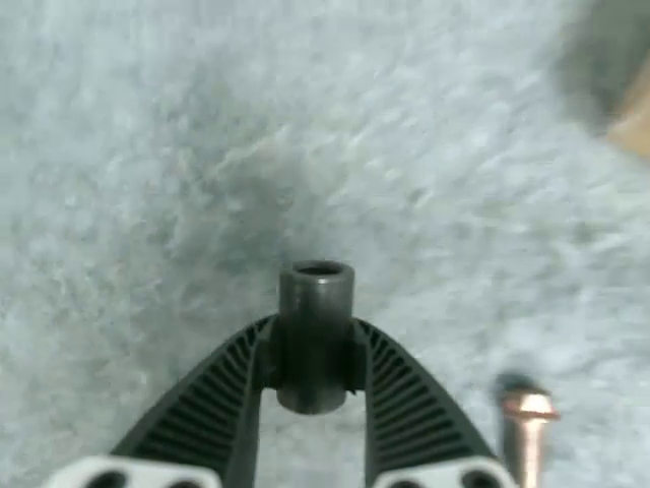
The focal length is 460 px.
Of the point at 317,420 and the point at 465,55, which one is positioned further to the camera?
the point at 465,55

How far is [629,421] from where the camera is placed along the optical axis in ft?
0.53

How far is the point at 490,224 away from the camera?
0.18 m

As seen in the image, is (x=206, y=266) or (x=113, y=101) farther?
(x=113, y=101)

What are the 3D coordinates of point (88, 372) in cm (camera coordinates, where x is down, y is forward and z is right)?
(5.5, 19.6, -10.6)

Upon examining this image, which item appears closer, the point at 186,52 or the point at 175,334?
the point at 175,334

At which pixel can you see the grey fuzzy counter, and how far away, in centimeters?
(152,151), 21.4 centimeters

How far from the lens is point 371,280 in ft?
0.61

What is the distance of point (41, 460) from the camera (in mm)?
191

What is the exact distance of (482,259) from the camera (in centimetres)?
18.1

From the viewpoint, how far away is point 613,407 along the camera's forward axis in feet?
0.54

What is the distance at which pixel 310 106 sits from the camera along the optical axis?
20.6cm

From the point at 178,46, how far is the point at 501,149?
15.9 cm

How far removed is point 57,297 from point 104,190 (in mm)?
52

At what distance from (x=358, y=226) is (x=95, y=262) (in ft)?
0.39

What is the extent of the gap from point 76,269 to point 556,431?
208 mm

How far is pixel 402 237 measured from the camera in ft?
0.61

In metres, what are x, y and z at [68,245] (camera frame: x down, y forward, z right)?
(0.001, 0.211, -0.123)
